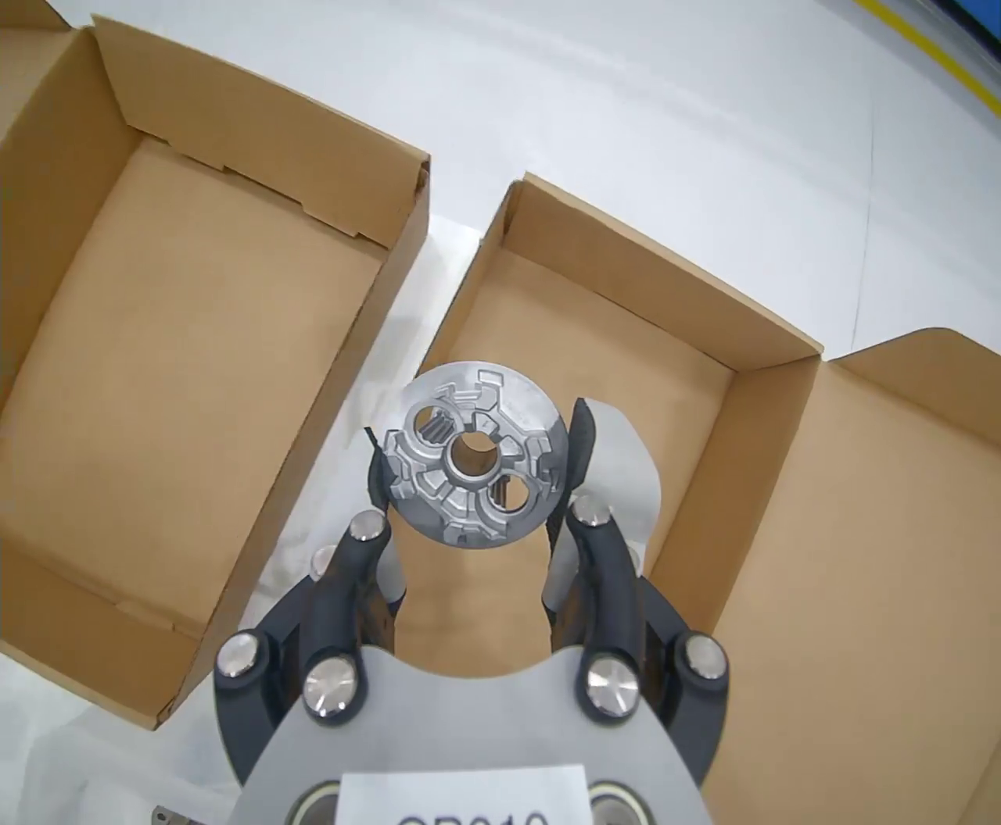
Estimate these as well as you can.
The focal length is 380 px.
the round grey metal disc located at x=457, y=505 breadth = 54 millimeters.
